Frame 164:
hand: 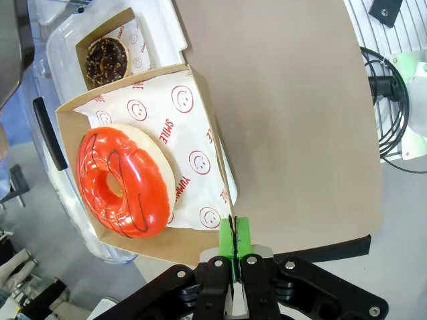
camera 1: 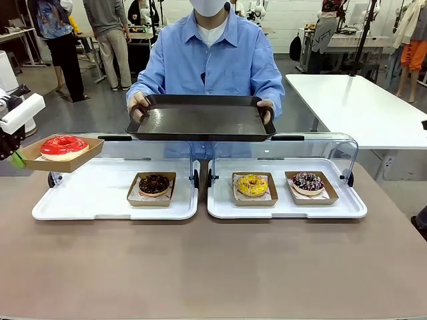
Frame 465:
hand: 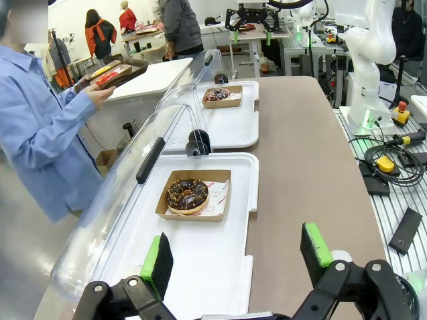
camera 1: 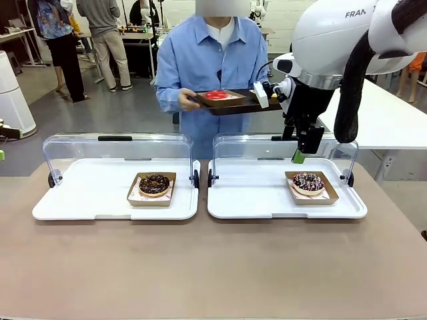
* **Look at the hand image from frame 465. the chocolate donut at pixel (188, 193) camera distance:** 51.5 cm
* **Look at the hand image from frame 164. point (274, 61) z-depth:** 33.4 cm
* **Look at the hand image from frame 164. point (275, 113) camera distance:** 36.2 cm
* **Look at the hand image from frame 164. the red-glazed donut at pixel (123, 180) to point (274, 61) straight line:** 28.2 cm
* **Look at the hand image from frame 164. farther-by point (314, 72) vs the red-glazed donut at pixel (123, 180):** 16.2 cm
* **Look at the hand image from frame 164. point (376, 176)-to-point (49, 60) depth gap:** 7.0 cm
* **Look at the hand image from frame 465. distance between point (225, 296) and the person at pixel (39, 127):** 59.3 cm
